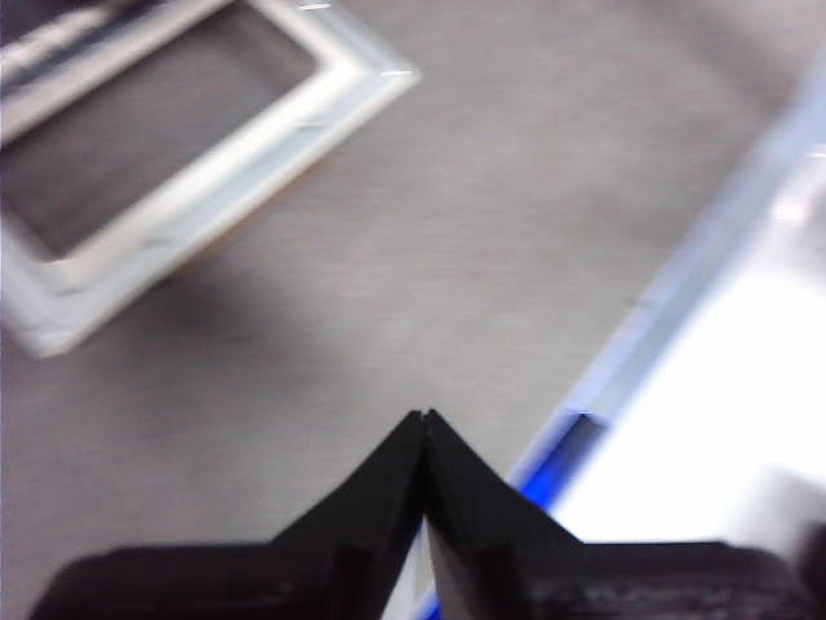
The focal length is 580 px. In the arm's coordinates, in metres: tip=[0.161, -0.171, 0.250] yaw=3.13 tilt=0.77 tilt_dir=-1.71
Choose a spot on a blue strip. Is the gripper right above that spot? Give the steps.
Blue strip: at (555, 452)
Going straight down, the gripper lands at: (374, 522)
Error right in the image: about 0.113 m
Error up in the image: about 0.041 m
Image right, in the arm's axes = (cos(yaw), sin(yaw)) = (cos(3.13), sin(3.13)) = (-1.000, 0.012)
Image up, in the arm's axes = (-sin(yaw), cos(yaw)) = (-0.012, -1.000)
Move = error right * image right + error up * image up = 0.113 * (-1.000, 0.012) + 0.041 * (-0.012, -1.000) = (-0.113, -0.040) m
Goal = tip + move = (0.161, -0.171) + (-0.113, -0.040) = (0.048, -0.211) m
Length of the move = sqrt((-0.113)^2 + (-0.040)^2) = 0.120 m
Lined up (within 0.02 m)? 0.120 >= 0.02, so no
